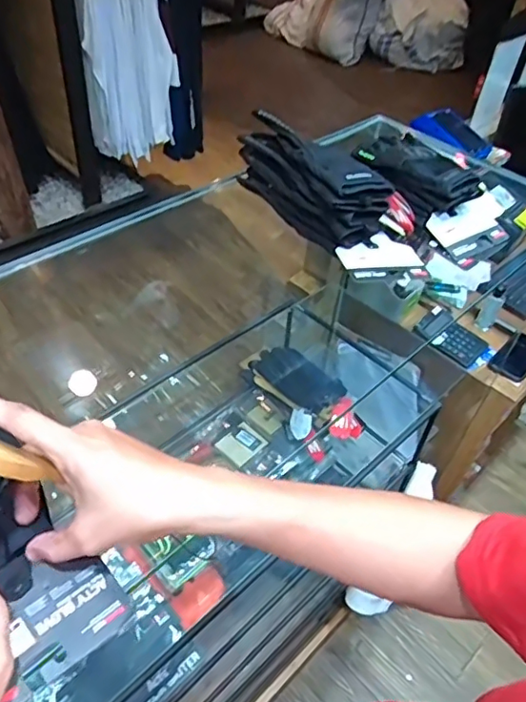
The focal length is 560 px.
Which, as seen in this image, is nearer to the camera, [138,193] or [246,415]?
[246,415]

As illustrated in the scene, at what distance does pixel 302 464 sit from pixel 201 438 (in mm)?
217

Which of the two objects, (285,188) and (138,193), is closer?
(285,188)

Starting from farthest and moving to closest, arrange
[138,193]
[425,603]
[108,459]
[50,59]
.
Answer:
[138,193] > [50,59] > [425,603] > [108,459]

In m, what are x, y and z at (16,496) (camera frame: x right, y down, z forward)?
(-0.176, 0.104, 0.400)

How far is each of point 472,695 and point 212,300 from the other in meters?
1.624

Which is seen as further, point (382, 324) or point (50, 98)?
point (50, 98)

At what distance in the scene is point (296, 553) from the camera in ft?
1.320

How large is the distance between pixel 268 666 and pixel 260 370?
760 millimetres

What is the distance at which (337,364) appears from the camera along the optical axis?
1.307 m

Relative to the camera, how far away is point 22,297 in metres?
2.230

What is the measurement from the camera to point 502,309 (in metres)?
1.244

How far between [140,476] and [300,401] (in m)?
0.672

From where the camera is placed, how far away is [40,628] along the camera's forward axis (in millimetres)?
372

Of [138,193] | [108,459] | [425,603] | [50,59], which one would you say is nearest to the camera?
[108,459]

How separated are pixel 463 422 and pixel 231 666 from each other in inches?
31.04

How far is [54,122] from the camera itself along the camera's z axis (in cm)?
234.7

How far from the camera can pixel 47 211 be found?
2.605 m

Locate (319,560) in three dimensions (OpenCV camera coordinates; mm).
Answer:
(41, 153, 408)

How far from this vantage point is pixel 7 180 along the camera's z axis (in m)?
2.210

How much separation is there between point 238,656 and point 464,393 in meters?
0.808

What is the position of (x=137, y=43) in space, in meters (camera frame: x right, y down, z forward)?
(-0.483, -1.185, 2.153)

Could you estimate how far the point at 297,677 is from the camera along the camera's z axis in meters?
1.396
